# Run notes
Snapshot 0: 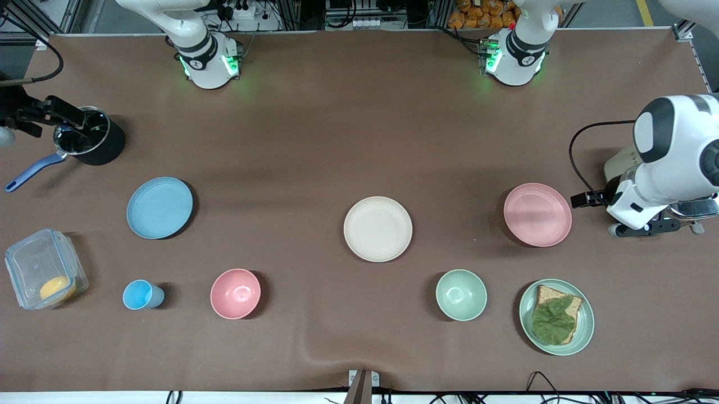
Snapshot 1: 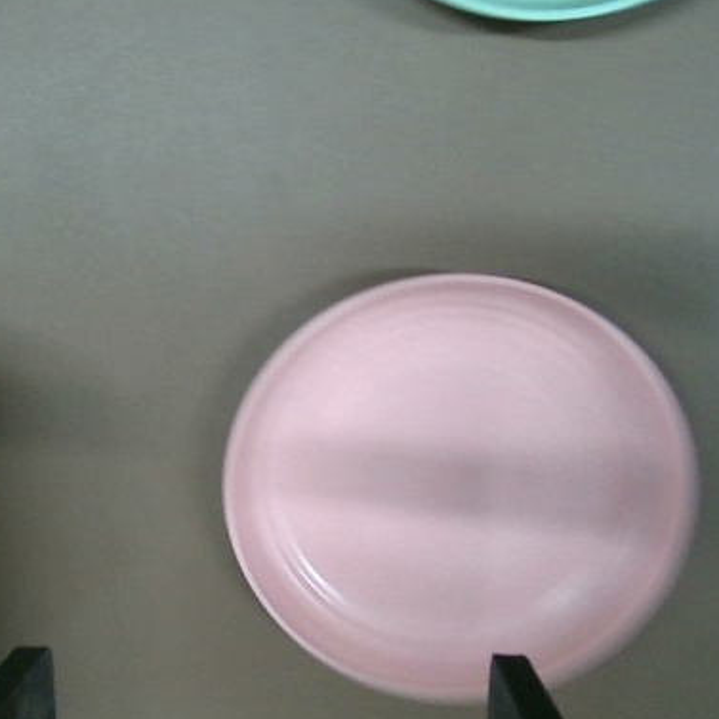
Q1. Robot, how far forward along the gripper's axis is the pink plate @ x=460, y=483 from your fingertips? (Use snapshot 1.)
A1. The remaining forward travel before the fingers are even with the pink plate @ x=460, y=483 is 17.2 cm.

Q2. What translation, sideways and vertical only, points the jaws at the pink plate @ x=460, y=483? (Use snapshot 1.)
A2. To point right at the pink plate @ x=460, y=483, I need to shift 7.4 cm to the right and 1.6 cm up.

